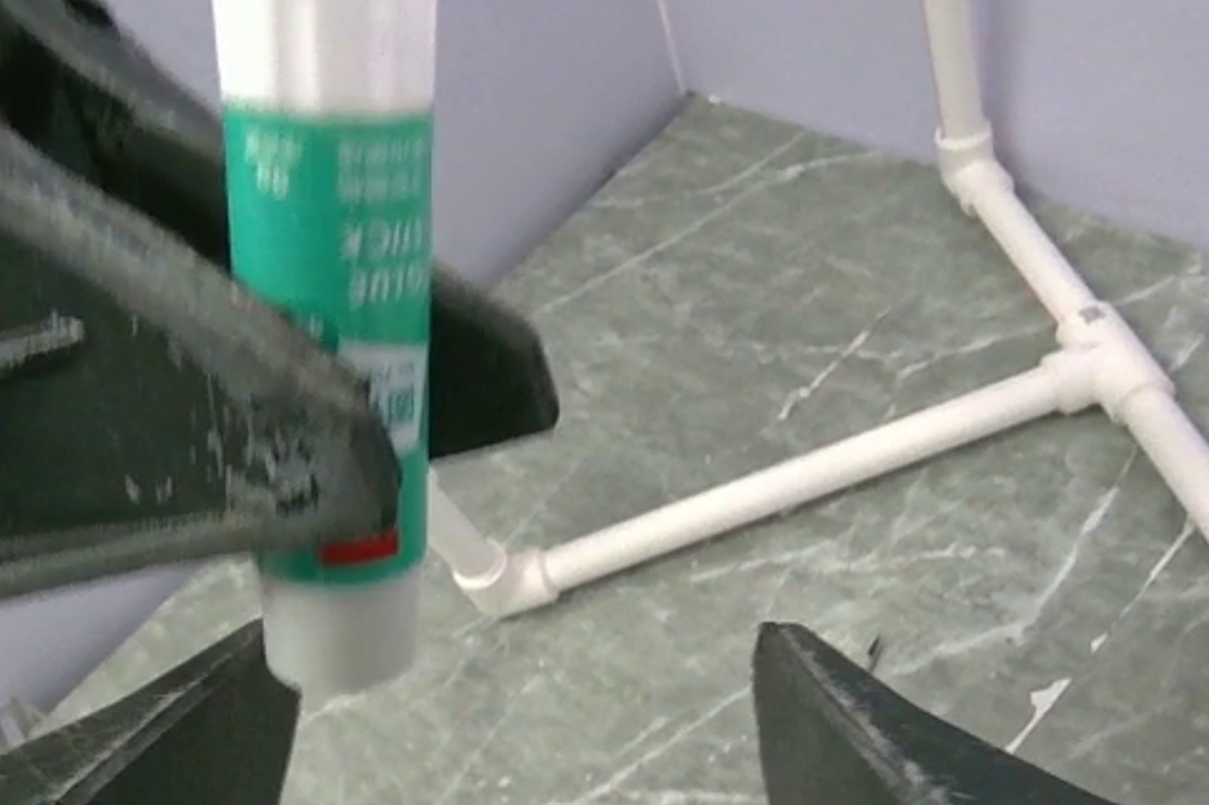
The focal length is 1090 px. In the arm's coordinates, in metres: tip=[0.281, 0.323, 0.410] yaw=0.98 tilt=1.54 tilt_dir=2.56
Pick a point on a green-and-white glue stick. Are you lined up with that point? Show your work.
Green-and-white glue stick: pixel (324, 13)
Spot straight below the gripper: (527, 645)
Error right in the picture ≈ 0.016 m (as if seen from straight overhead; perspective puts the point's pixel left of the landing spot)
Error up in the picture ≈ 0.012 m
Picture right, in the arm's axes = (cos(yaw), sin(yaw)) = (cos(0.98), sin(0.98)) = (0.557, 0.830)
Picture up, in the arm's axes = (-sin(yaw), cos(yaw)) = (-0.830, 0.557)
Move = error right · picture right + error up · picture up = 0.016 · (0.557, 0.830) + 0.012 · (-0.830, 0.557) = (-0.001, 0.020) m
New position = tip + move = (0.281, 0.323) + (-0.001, 0.020) = (0.280, 0.343) m
Length of the move = √((-0.001)² + 0.020²) = 0.02002 m
Lined up (within 0.02 m)? 0.02002 ≥ 0.02, so no
